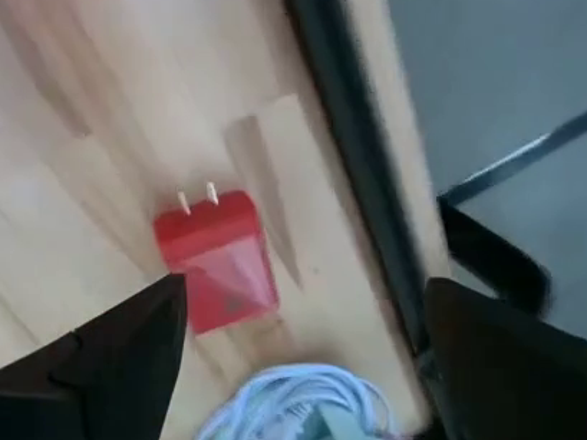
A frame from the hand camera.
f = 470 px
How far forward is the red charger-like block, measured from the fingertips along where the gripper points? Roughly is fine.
4 inches.

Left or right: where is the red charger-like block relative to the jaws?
Left.

